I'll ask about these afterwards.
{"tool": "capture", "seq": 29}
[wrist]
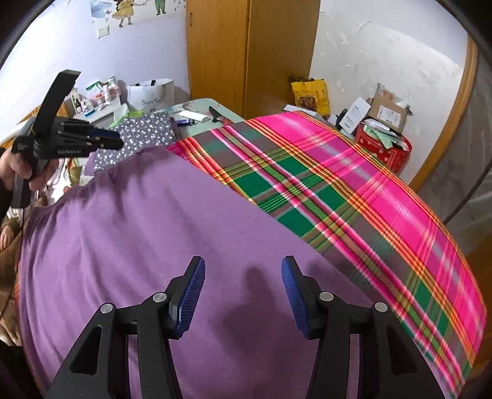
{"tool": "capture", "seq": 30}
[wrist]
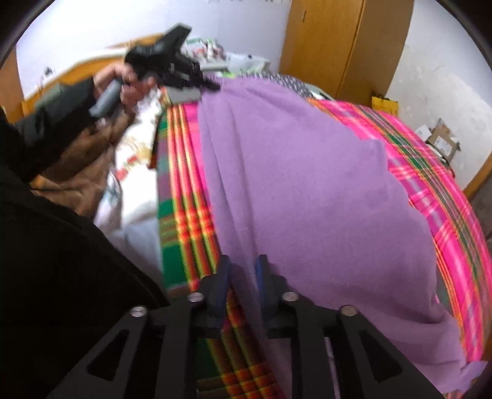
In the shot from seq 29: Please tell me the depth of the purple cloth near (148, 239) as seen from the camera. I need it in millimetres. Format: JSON {"estimate_mm": 182}
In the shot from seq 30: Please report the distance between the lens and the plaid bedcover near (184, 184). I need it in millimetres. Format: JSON {"estimate_mm": 183}
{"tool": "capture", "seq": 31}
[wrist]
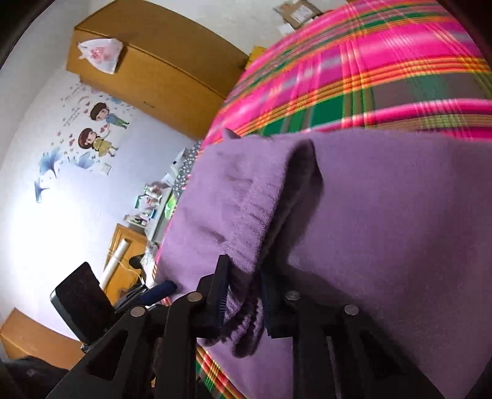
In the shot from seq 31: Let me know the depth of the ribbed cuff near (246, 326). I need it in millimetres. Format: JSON {"estimate_mm": 111}
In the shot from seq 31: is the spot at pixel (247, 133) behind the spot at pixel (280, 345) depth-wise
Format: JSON {"estimate": true}
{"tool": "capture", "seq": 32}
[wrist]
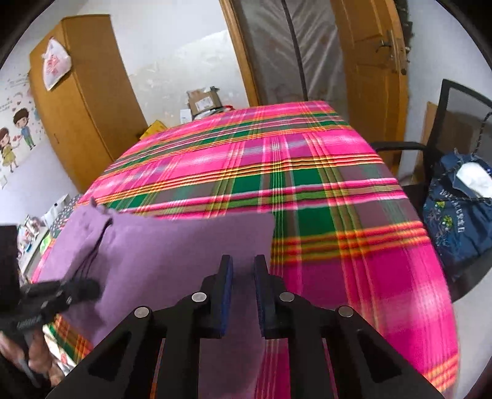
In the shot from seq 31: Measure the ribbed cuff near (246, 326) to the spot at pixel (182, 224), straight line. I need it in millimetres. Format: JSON {"estimate_mm": 148}
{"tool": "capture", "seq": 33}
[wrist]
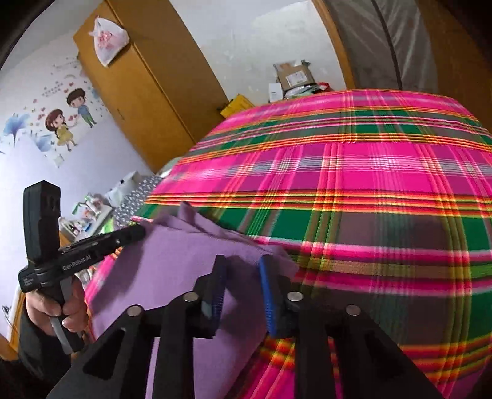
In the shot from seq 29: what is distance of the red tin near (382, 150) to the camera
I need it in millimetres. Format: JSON {"estimate_mm": 690}
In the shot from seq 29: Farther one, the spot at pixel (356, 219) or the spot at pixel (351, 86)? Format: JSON {"estimate": "spot at pixel (351, 86)"}
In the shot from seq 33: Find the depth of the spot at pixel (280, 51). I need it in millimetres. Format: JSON {"estimate_mm": 924}
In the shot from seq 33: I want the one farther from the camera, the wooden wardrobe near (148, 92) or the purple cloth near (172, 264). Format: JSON {"estimate": "wooden wardrobe"}
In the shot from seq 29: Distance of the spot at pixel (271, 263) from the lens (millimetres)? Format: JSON {"estimate_mm": 176}
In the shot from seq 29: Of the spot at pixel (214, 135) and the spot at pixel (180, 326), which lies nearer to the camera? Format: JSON {"estimate": "spot at pixel (180, 326)"}
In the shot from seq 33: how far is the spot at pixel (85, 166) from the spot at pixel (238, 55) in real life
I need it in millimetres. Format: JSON {"estimate_mm": 1552}
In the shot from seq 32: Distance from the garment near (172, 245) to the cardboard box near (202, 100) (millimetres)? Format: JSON {"estimate_mm": 1342}
